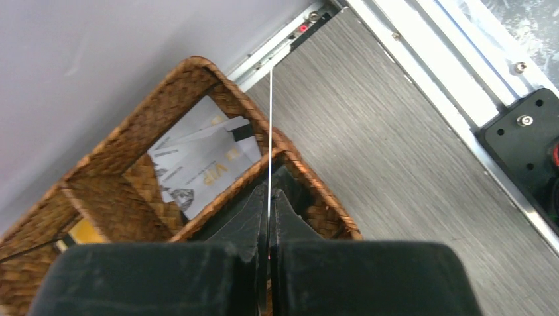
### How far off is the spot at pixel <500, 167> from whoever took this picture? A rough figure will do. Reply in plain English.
From the lens, the spot at pixel <500, 167> is about 27 centimetres away.

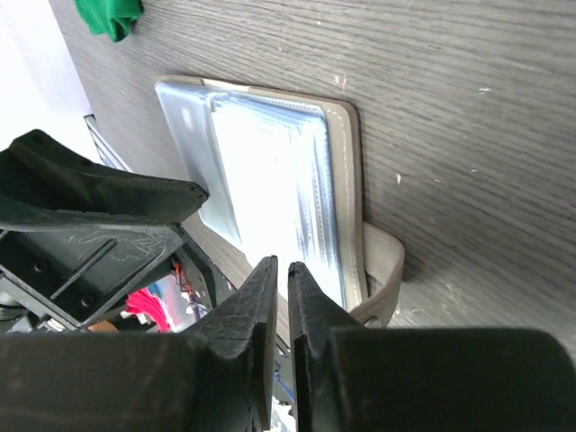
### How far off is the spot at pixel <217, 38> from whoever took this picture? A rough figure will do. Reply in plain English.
From the lens, the spot at pixel <217, 38> is about 17 centimetres away.

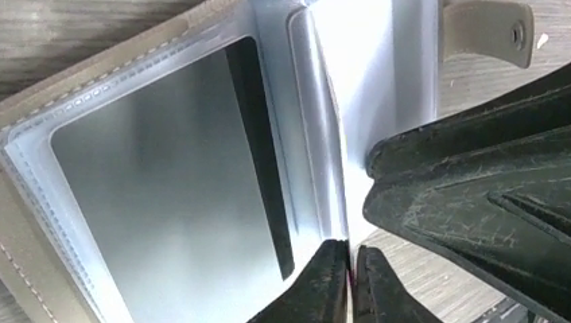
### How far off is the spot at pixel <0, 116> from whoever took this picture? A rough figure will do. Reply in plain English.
From the lens, the spot at pixel <0, 116> is about 12 centimetres away.

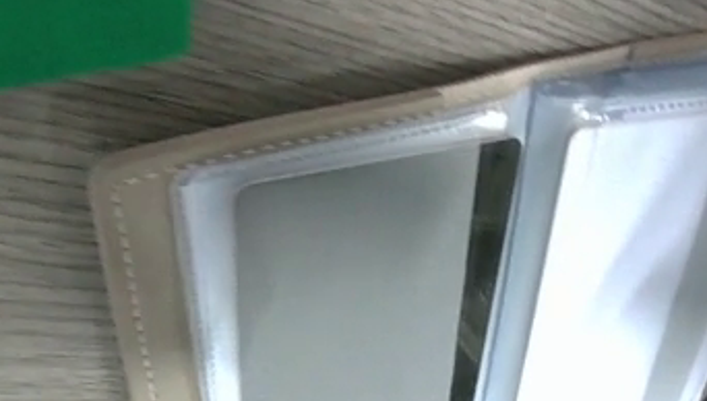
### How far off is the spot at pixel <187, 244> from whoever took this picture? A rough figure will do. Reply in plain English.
From the lens, the spot at pixel <187, 244> is about 14 centimetres away.

